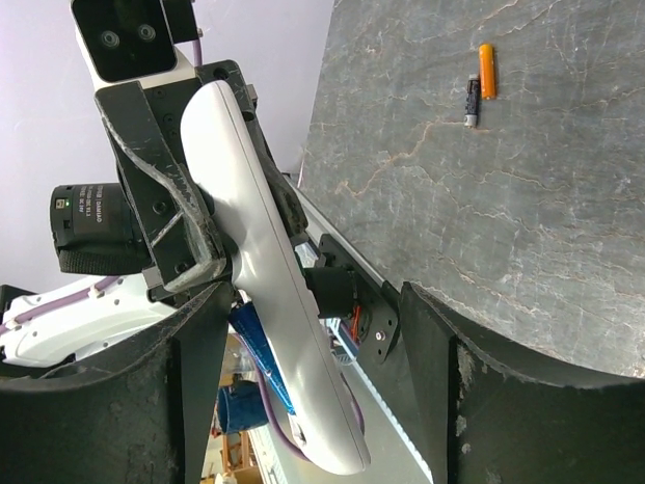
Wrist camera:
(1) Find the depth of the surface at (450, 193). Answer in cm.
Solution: ~36.7 cm
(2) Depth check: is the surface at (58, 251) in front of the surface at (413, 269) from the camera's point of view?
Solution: yes
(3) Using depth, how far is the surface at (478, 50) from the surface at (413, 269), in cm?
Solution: ~20.6 cm
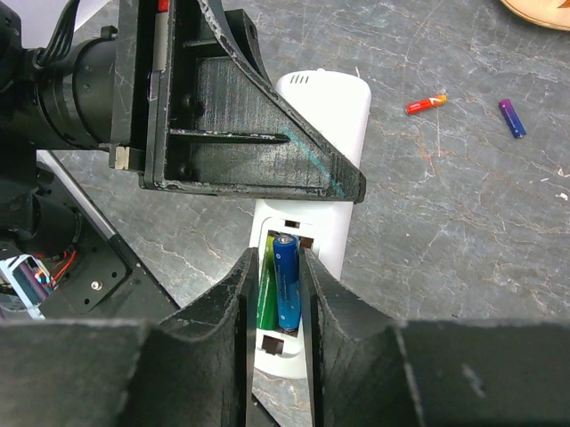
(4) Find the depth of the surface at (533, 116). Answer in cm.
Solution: ~36.4 cm
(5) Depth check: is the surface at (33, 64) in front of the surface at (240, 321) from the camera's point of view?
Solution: no
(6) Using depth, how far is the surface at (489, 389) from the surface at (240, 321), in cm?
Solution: ~7.4 cm
